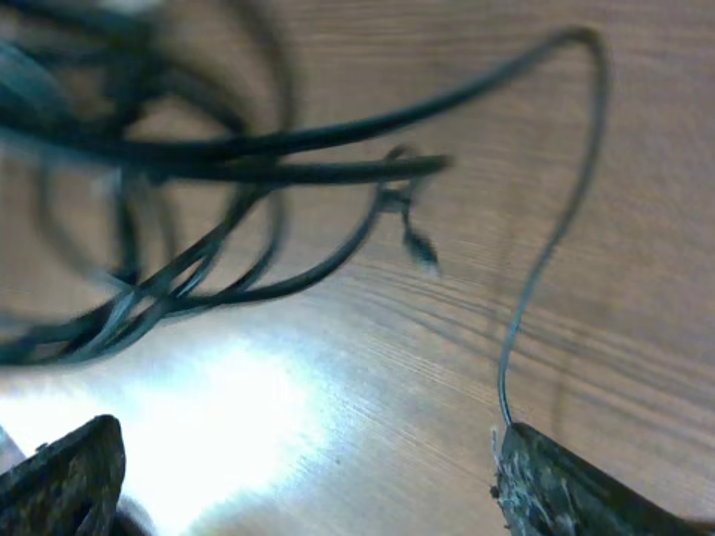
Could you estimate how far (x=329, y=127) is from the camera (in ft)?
1.15

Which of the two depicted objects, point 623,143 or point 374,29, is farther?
point 374,29

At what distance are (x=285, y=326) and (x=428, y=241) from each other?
0.14 metres

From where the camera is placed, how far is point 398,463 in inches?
12.50

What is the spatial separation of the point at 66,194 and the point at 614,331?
24.64 inches

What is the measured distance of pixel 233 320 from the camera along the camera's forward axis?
409 mm

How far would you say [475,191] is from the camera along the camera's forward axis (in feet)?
0.96

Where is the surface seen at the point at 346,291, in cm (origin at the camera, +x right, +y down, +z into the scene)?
(-0.9, 1.6, 34.3)

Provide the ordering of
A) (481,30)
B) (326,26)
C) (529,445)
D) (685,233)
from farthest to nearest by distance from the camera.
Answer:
(326,26), (481,30), (685,233), (529,445)

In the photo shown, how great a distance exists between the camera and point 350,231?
34.2cm

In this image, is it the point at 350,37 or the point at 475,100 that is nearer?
the point at 475,100

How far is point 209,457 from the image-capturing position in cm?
42.4

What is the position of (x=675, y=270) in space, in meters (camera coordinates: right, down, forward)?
(0.148, 0.001, 0.238)

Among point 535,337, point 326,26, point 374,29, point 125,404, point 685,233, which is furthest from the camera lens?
point 125,404

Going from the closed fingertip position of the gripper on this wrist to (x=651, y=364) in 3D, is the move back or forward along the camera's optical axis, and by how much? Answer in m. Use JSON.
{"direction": "forward", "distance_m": 0.148}

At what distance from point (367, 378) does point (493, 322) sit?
0.316 ft

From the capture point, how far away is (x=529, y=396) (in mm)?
273

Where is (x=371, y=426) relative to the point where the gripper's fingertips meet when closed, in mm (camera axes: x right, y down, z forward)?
(17, 73, 235)

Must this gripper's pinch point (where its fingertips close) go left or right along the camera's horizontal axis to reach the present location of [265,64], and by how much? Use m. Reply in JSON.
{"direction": "left", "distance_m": 0.068}

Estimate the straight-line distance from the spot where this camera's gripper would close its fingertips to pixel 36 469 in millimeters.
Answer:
48

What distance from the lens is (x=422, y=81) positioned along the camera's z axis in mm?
313

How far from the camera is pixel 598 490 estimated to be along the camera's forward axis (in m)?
0.07

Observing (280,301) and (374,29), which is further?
(280,301)

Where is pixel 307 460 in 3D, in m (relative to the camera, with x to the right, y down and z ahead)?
(-0.038, 0.145, 0.360)

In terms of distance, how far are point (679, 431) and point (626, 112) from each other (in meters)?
0.15

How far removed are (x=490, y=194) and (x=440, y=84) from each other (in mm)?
79

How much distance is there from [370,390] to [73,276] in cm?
44.7
